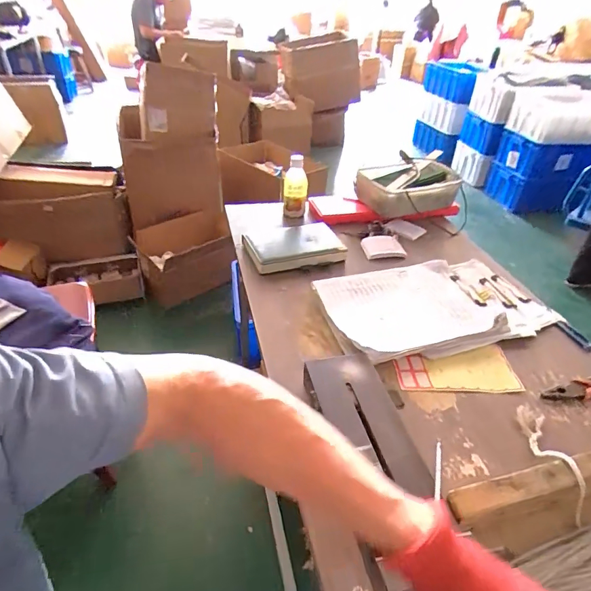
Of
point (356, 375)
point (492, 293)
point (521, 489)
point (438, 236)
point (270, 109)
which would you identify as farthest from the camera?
point (270, 109)

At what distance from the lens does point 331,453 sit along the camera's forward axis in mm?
292

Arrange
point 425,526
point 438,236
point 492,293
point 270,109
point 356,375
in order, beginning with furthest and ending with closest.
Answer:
point 270,109 > point 438,236 > point 492,293 > point 356,375 > point 425,526

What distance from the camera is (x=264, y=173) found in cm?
195.7

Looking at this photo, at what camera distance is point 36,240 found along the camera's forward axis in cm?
171.1

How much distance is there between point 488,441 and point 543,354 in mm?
238

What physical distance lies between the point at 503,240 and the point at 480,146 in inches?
30.59

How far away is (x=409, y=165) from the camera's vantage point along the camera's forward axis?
42.00 inches

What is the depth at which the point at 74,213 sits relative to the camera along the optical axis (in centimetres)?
171.2

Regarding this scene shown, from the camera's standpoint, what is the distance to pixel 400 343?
654 millimetres

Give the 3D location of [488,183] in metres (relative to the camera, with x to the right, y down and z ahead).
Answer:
(1.175, -0.682, 2.474)

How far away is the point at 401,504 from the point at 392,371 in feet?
1.251

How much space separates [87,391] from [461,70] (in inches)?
112.84

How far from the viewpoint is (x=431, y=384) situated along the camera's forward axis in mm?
635

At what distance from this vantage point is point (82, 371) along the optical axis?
264 mm

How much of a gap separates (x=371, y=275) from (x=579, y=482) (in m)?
0.465

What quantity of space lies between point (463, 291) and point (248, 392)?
1.905ft

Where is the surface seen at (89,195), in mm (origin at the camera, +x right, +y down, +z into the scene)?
(-864, -418, 1708)

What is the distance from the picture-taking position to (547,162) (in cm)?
219.6

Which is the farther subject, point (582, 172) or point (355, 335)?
point (582, 172)

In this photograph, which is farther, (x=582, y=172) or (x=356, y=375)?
(x=582, y=172)

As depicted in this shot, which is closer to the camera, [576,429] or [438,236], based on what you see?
[576,429]

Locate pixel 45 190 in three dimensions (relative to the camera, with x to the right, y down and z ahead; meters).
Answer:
(-1.018, -0.428, 1.660)
